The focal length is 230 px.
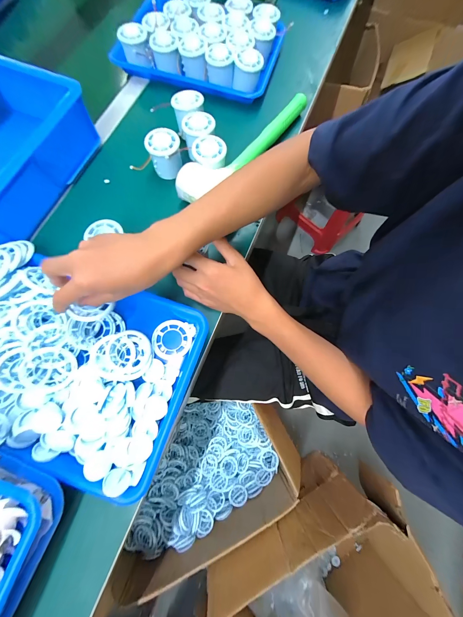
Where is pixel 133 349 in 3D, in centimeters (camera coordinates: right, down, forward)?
(-13.8, 5.7, 31.9)

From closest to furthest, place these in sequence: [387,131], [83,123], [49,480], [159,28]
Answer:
[387,131] → [49,480] → [83,123] → [159,28]

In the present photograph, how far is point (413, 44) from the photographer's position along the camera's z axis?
110.6cm

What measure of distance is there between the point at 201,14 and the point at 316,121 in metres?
0.75

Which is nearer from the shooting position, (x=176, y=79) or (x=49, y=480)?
(x=49, y=480)

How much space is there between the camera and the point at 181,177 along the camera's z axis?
372 mm

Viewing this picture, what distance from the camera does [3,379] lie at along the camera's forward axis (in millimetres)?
277

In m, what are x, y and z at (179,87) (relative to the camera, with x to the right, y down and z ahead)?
(-0.112, -0.474, 0.488)

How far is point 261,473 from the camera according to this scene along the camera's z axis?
0.73m

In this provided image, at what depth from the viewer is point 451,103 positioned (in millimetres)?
185

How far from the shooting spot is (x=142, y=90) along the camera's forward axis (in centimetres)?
51.9

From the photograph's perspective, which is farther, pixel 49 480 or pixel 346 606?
pixel 346 606

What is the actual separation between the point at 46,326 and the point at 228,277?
0.25 meters

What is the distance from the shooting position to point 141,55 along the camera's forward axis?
1.505 feet

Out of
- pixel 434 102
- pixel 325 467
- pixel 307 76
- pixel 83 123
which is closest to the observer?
pixel 434 102

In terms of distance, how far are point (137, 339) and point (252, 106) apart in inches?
21.23

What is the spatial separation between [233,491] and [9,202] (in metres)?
0.89

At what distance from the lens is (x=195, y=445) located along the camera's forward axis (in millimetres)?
723

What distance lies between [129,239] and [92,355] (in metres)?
0.17

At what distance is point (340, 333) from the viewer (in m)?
0.41

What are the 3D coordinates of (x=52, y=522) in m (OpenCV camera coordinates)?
(-0.197, 0.236, 0.251)

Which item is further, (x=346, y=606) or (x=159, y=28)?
(x=346, y=606)

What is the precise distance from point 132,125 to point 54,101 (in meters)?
0.13
